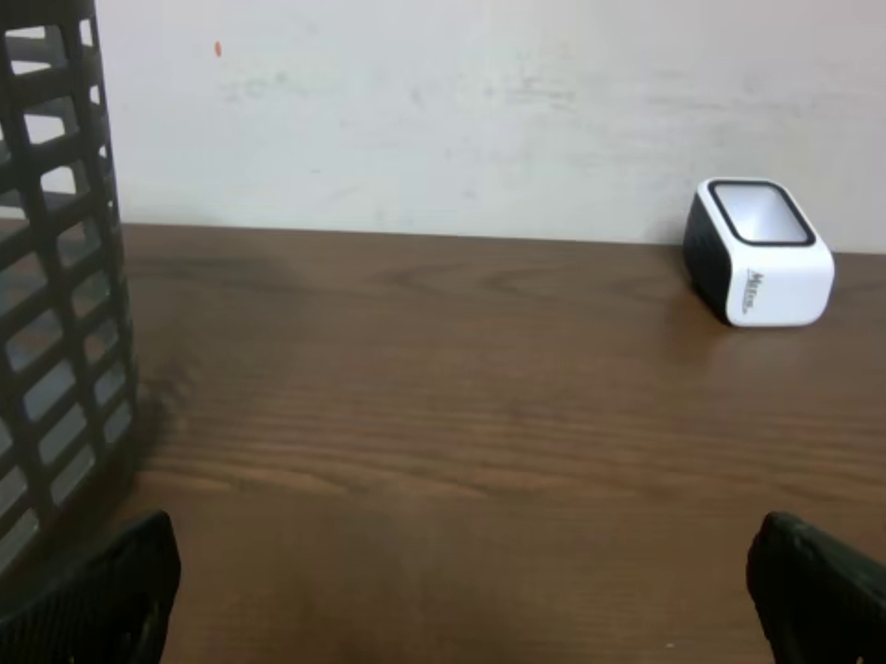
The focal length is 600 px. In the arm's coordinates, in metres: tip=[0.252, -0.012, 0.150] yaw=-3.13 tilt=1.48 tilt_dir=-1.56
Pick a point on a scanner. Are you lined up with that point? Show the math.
Scanner: at (759, 249)
Going straight down, the gripper lands: below the picture
Gap right in the picture ≈ 0.231 m
Gap up in the picture ≈ 0.355 m
Picture right, in the arm's axes = (cos(yaw), sin(yaw)) = (cos(-3.13), sin(-3.13)) = (-1.000, -0.012)
Picture up, in the arm's axes = (-sin(yaw), cos(yaw)) = (0.012, -1.000)
Move = gap right × picture right + gap up × picture up = 0.231 × (-1.000, -0.012) + 0.355 × (0.012, -1.000) = (-0.227, -0.358) m
Target = tip + move = (0.252, -0.012) + (-0.227, -0.358) = (0.025, -0.370) m
Length of the move = √((-0.227)² + (-0.358)²) = 0.424 m
Lined up (within 0.02 m)? 0.424 ≥ 0.02, so no
